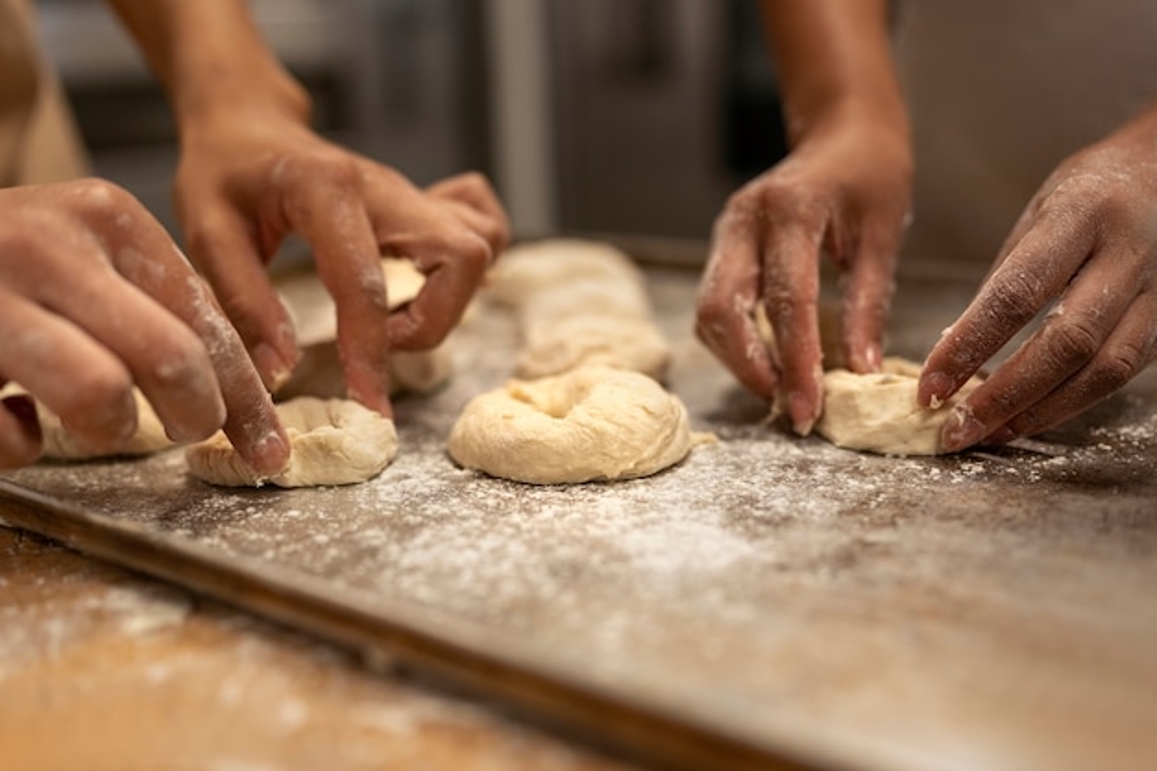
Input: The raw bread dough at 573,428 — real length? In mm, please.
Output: About 95 mm, I think.
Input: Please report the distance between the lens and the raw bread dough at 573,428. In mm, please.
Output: I'd estimate 646 mm.
